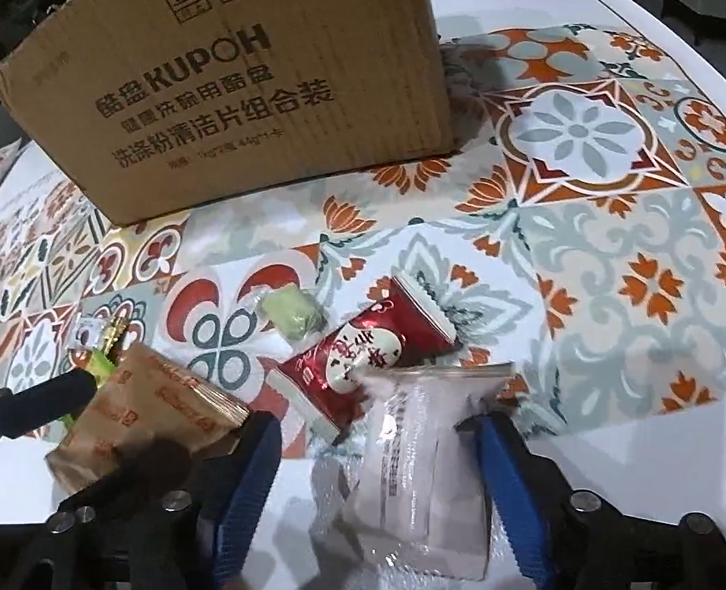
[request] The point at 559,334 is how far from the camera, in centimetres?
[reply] Approximately 13.8 centimetres.
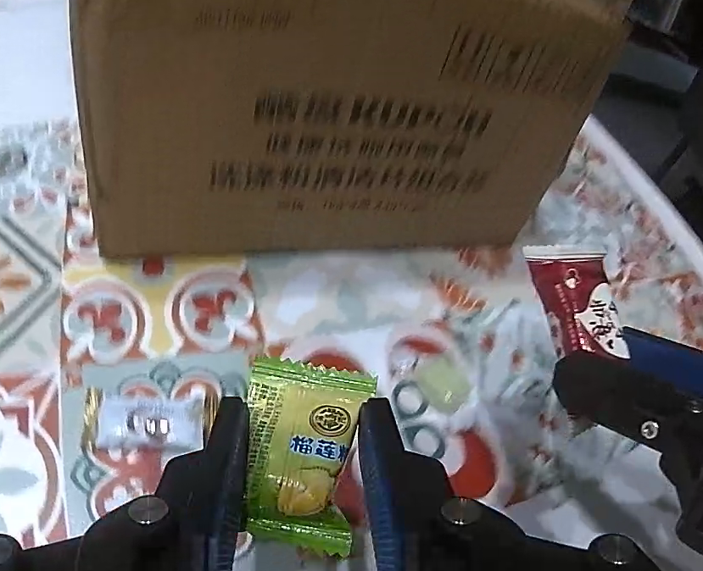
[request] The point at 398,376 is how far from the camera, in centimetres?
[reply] Approximately 23.0 centimetres.
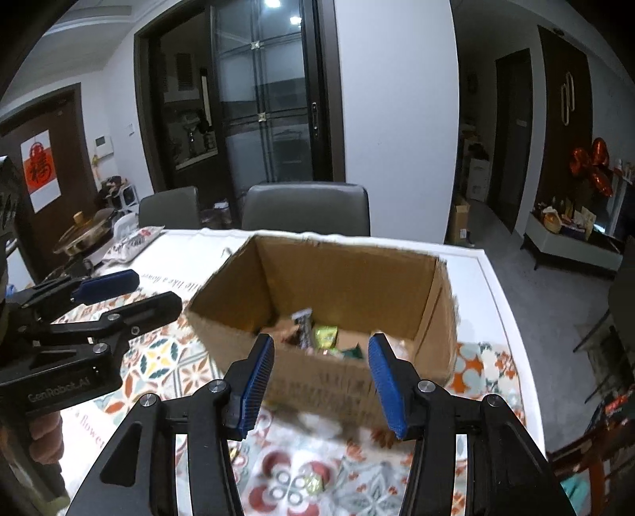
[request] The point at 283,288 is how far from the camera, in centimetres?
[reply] Approximately 34.1 centimetres.
